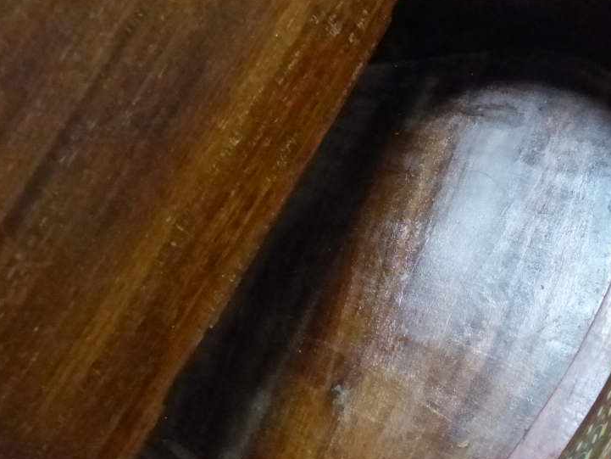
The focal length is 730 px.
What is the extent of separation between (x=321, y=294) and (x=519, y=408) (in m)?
0.23

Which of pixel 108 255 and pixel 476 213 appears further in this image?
pixel 476 213

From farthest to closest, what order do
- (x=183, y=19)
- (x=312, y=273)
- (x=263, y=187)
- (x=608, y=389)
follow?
(x=312, y=273) → (x=263, y=187) → (x=183, y=19) → (x=608, y=389)

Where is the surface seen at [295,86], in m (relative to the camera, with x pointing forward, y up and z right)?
(0.63, 0.12, -0.01)

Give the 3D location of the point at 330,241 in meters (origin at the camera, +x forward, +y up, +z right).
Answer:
(0.76, -0.01, 0.03)

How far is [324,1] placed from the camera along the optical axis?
0.63m

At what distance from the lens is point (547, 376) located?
1.92ft

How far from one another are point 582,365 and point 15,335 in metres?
0.36

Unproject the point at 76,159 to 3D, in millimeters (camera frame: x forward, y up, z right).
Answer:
(500, 45, -146)

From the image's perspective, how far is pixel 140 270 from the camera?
559mm

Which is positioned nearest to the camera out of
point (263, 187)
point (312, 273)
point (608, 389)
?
point (608, 389)

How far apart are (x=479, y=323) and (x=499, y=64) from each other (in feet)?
0.97

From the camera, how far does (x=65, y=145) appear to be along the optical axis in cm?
49

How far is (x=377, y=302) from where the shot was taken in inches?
27.5

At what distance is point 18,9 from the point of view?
0.45 m

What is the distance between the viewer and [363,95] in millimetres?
849

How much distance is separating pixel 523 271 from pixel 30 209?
0.40 m

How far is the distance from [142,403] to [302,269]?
226 millimetres

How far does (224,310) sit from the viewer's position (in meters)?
0.75

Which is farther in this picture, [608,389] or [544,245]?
[544,245]

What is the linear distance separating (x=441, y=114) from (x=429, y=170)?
71 mm

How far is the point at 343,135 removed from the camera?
0.83 metres
